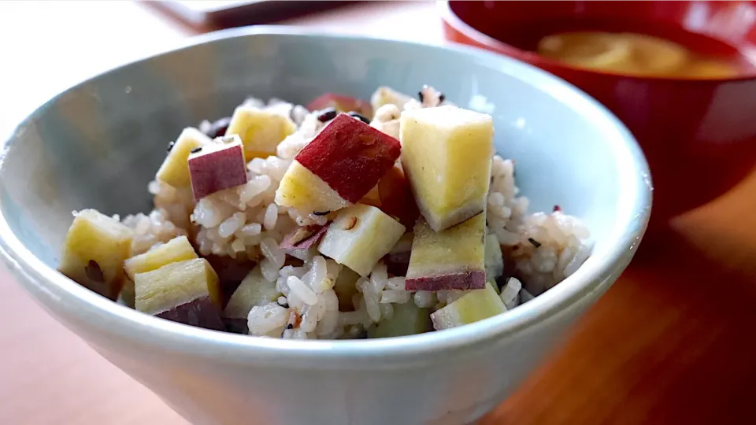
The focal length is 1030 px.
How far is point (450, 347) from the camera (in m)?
0.142
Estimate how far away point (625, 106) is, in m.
0.211
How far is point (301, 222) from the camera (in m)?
0.182
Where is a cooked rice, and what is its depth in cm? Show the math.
Position in the image: (316, 279)
Edges: (124, 219), (590, 250)
Span in pixels = √((590 − 124)² + (250 − 219)²) = 467 px
True span ≈ 8.5 cm
Depth = focal length × true span ÷ span in pixels = 1030 × 8.5 ÷ 467 = 18.7 cm
